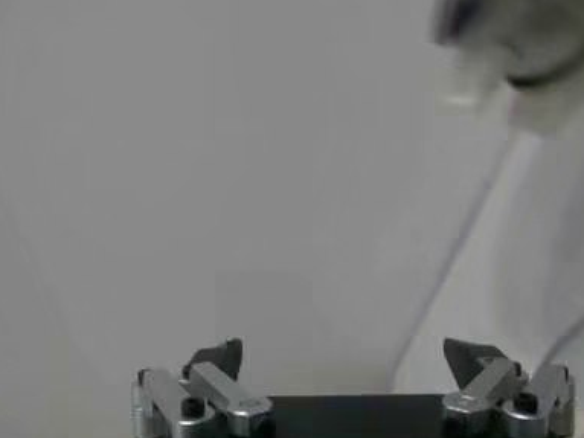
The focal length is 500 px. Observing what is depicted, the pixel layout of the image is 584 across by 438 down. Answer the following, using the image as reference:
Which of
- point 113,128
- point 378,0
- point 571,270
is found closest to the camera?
point 571,270

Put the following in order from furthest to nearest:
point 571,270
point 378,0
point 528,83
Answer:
point 378,0
point 571,270
point 528,83

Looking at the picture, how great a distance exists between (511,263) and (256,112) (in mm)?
393

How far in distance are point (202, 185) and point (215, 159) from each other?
4.4cm

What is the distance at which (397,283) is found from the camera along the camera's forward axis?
0.78m

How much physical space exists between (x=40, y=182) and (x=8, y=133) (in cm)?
7.9

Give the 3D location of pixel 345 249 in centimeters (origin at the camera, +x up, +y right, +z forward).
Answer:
(-4.7, 8.2, 76.5)

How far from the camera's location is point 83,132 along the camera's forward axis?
2.396ft

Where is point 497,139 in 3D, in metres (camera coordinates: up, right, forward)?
(0.115, 0.299, 0.720)

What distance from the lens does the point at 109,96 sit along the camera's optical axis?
0.72 m

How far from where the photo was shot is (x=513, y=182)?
65.5 cm

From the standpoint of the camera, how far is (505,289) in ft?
1.86

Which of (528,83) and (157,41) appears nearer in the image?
(528,83)

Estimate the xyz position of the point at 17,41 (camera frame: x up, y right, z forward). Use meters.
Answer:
(0.238, -0.369, 0.697)

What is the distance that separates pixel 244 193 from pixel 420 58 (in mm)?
312

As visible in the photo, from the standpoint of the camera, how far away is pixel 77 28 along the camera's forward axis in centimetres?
69.5

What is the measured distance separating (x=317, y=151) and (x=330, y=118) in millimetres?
50

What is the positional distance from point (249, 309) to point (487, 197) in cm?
39.6

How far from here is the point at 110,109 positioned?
2.367 ft

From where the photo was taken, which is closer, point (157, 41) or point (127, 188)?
point (157, 41)

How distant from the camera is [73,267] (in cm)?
78.2

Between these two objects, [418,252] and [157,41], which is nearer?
[157,41]

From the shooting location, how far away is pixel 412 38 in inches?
27.10
